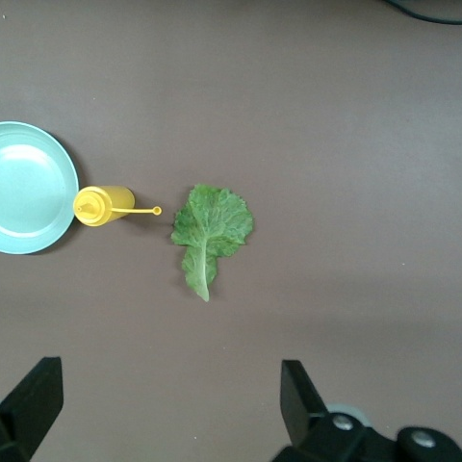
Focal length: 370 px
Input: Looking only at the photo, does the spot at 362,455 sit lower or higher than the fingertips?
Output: lower
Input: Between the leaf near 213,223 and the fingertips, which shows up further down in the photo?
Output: the fingertips
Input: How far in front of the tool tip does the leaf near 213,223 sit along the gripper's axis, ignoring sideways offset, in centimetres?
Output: 41.0 centimetres
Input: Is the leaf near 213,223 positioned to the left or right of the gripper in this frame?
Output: right
